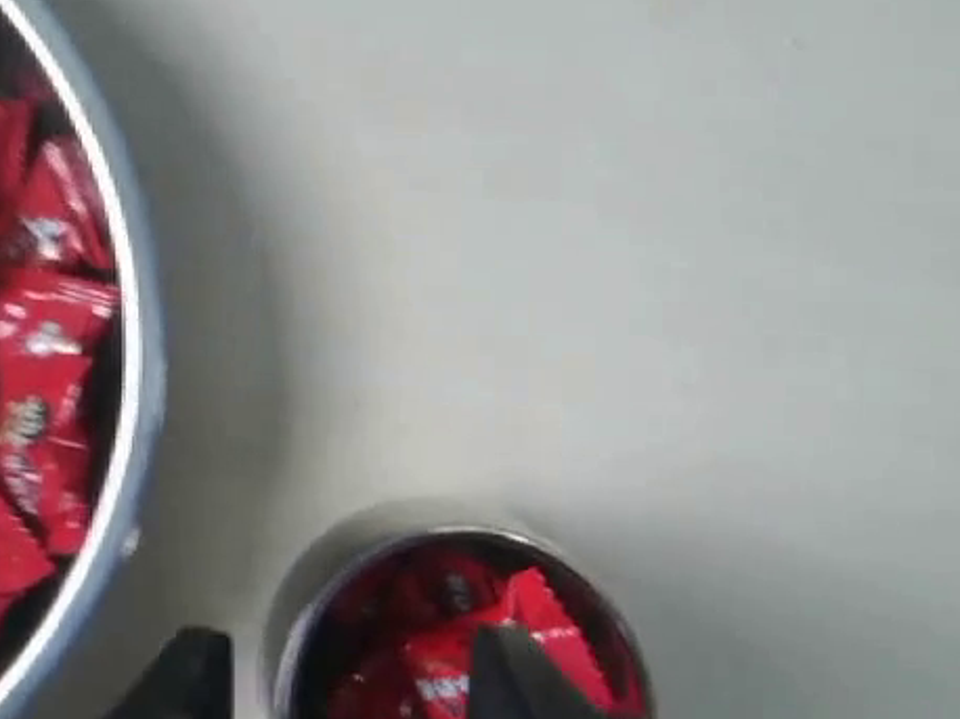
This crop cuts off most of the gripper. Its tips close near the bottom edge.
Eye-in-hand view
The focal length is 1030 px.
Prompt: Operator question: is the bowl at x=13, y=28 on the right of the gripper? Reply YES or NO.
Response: NO

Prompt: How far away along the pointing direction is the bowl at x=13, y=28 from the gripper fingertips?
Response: 13.3 centimeters from the fingertips.

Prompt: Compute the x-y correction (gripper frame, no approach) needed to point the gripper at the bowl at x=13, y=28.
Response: Shift 7.0 centimeters left and 7.4 centimeters up.

